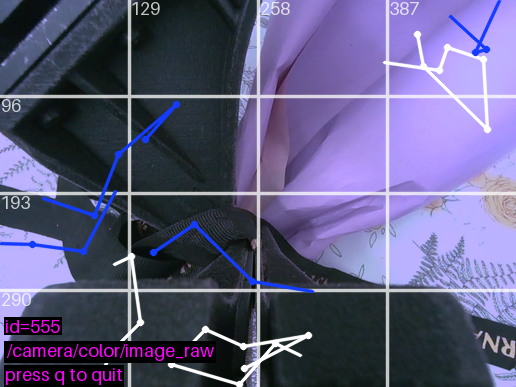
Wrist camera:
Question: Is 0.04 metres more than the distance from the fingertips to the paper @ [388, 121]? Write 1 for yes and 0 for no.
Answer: 0

